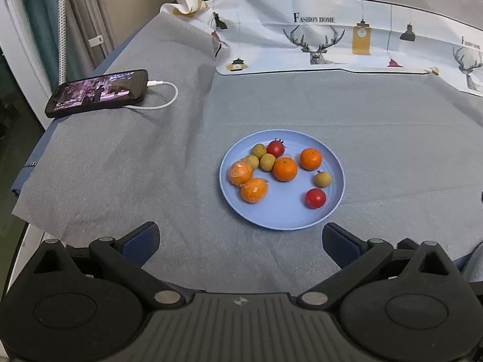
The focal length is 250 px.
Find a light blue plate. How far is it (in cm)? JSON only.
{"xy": [282, 210], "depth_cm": 37.2}
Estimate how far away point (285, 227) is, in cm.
35.2
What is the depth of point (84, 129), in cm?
27.2
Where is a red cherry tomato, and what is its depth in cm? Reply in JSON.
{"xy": [316, 197], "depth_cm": 36.0}
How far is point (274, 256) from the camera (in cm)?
33.1
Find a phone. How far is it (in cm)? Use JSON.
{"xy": [115, 90], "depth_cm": 31.2}
